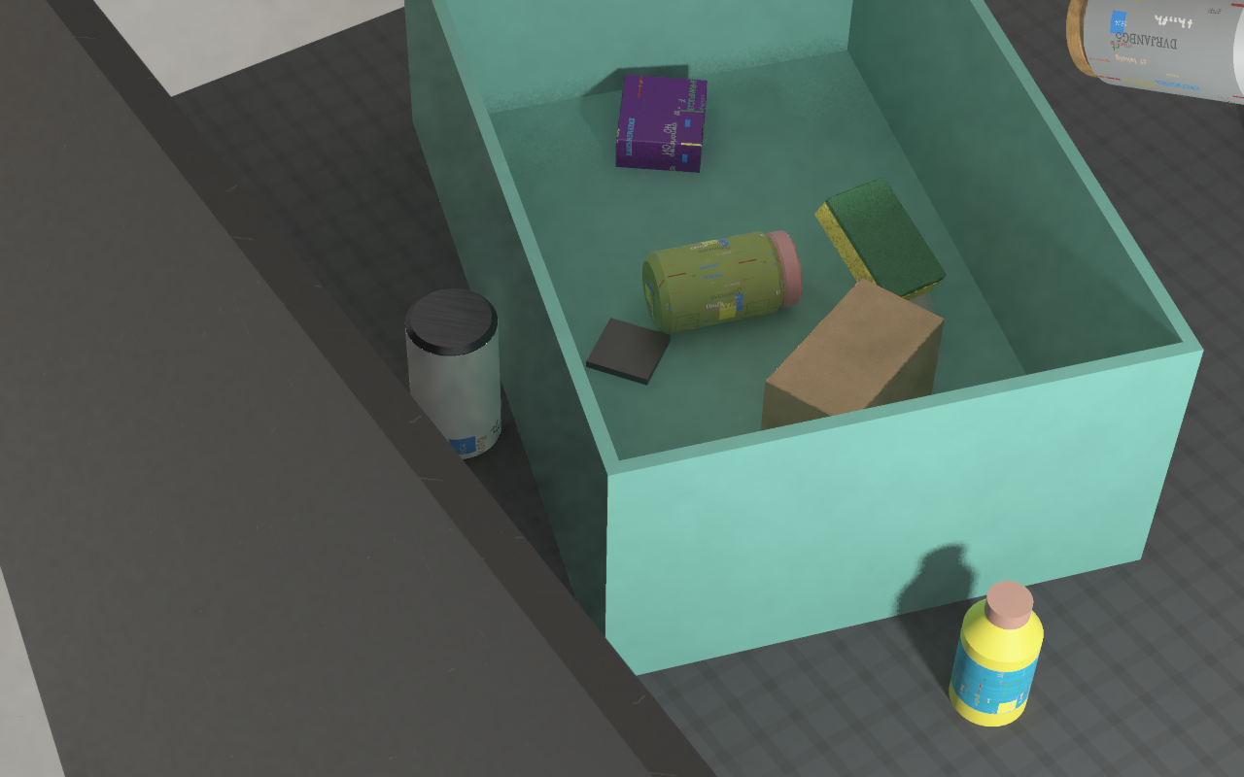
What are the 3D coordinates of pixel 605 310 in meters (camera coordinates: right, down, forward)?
(-0.013, -0.062, 1.778)

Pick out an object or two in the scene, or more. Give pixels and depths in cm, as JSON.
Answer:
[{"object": "sponge", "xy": [880, 240], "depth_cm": 171.3}, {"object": "jar", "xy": [721, 281], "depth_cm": 172.3}]

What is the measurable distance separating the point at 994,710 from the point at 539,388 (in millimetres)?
378

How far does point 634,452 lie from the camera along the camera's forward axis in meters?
1.680

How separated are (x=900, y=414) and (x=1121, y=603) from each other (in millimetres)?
285

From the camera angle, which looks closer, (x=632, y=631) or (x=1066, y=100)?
(x=632, y=631)

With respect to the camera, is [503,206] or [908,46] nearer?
[503,206]

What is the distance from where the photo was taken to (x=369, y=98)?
1.949 m

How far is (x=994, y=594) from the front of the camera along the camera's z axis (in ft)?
4.808

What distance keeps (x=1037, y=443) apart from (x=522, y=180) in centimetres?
57.1

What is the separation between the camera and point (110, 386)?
1389 millimetres

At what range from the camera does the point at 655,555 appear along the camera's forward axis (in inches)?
57.25

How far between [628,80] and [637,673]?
23.16 inches

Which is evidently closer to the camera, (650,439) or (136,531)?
(136,531)

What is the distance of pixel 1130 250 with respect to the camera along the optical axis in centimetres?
152.2

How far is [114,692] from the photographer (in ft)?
6.277

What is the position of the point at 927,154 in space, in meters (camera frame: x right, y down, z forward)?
(0.251, -0.192, 1.854)

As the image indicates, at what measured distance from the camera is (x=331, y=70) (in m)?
1.973
